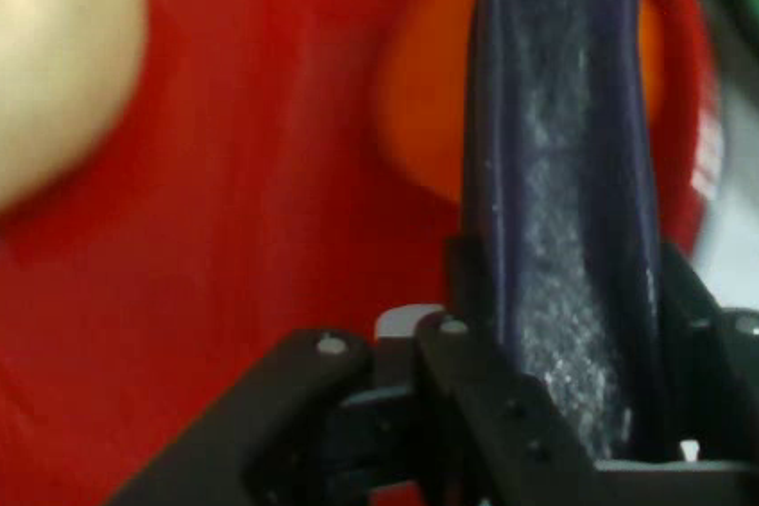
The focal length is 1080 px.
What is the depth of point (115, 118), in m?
0.29
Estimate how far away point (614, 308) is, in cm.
15.7
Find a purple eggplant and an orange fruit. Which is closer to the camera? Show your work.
Purple eggplant: pixel (559, 199), depth ~ 16.4 cm
Orange fruit: pixel (419, 90), depth ~ 26.6 cm
Depths: 16.4 < 26.6
Answer: purple eggplant
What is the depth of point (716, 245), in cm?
28.6
